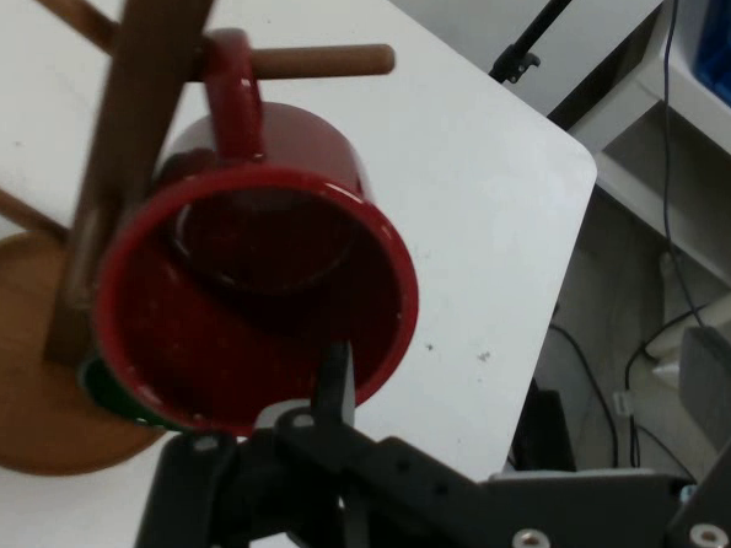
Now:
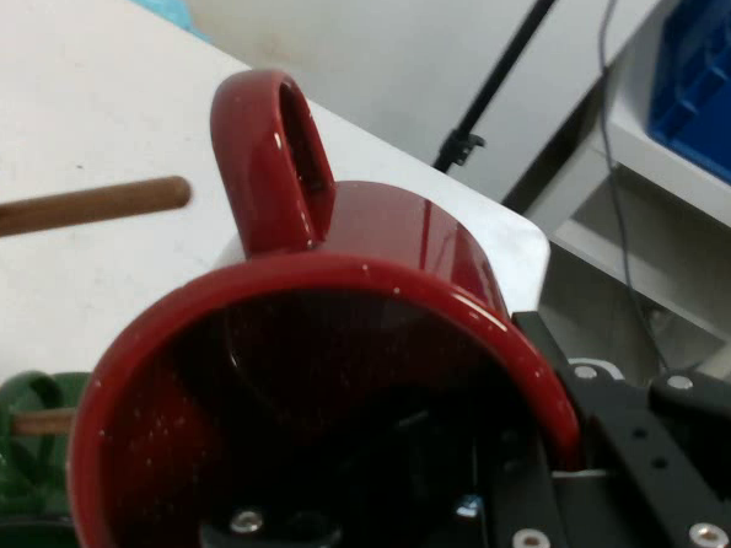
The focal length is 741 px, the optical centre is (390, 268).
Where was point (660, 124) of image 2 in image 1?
[707, 66]
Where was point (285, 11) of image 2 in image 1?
out of view
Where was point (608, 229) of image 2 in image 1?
[641, 166]
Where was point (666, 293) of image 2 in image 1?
[683, 235]
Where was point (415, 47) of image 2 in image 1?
out of view
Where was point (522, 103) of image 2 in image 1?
[575, 29]
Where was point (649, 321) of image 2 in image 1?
[660, 262]
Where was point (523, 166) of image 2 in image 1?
[565, 93]
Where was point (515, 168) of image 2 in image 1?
[556, 95]
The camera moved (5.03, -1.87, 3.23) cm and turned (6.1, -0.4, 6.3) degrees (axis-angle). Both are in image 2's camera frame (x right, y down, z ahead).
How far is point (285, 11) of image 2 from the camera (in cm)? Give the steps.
Match in image 1: out of view, so can't triangulate
Depth by eye ~ 106.3 cm
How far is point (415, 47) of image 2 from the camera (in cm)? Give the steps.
Match in image 1: out of view, so can't triangulate
Depth by eye ~ 106.6 cm
